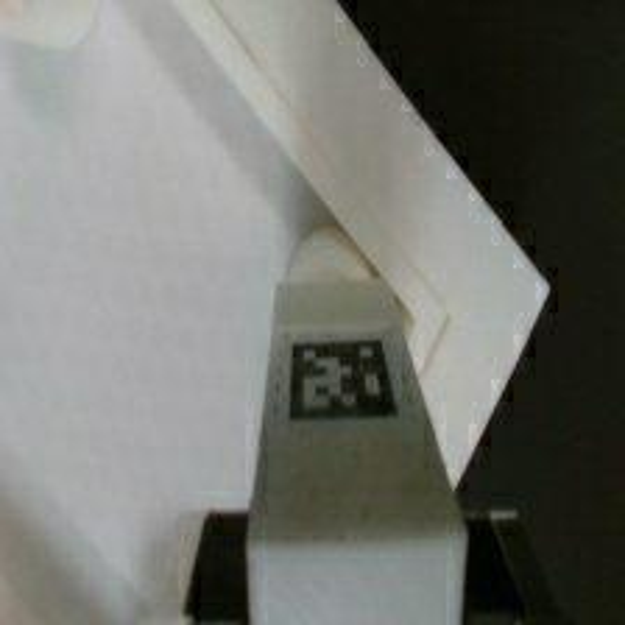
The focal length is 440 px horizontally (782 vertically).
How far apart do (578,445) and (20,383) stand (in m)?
0.212

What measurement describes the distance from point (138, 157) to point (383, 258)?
0.089 m

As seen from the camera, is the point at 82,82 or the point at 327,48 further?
the point at 82,82

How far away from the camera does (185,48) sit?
0.492ft

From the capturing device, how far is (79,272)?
163mm

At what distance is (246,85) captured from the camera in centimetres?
12.6

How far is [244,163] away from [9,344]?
0.329 feet

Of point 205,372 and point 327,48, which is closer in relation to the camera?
point 327,48

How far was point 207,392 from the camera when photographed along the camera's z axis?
0.548 feet

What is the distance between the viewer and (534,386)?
0.161m

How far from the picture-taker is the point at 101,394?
0.557 ft

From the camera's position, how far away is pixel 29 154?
0.158m

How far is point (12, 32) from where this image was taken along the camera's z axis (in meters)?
0.149

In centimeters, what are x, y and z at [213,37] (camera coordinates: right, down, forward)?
(-2.9, -4.3, 12.4)

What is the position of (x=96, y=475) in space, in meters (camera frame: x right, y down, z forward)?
(-0.087, 0.037, 0.175)

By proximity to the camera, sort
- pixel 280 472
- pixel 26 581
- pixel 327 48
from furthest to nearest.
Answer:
1. pixel 26 581
2. pixel 327 48
3. pixel 280 472

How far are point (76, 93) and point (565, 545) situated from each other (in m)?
0.201

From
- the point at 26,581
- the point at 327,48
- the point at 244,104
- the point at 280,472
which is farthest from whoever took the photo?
the point at 26,581

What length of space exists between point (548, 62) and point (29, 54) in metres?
0.176

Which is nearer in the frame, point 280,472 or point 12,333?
point 280,472

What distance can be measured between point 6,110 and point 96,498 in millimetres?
87

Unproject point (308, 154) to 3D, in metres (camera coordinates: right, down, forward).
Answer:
(-0.003, -0.025, 0.128)

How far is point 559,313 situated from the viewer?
15.7cm
